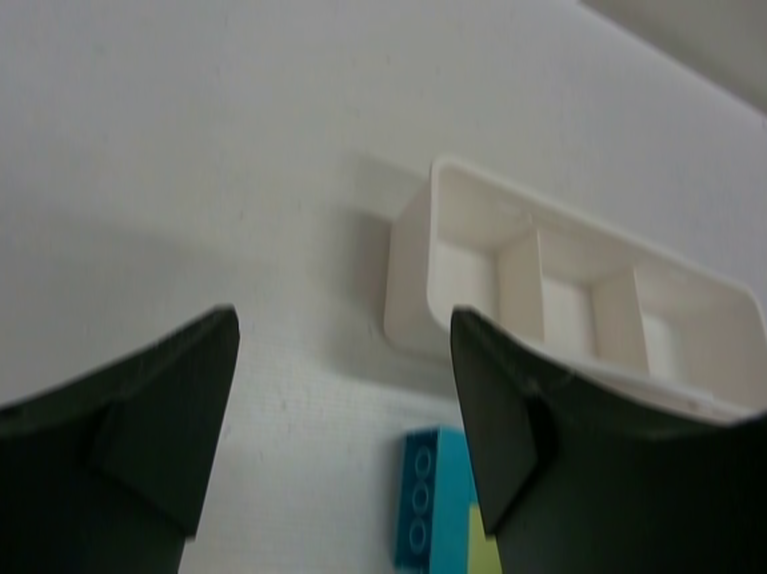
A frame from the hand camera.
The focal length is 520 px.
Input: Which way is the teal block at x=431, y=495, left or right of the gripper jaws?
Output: Right.
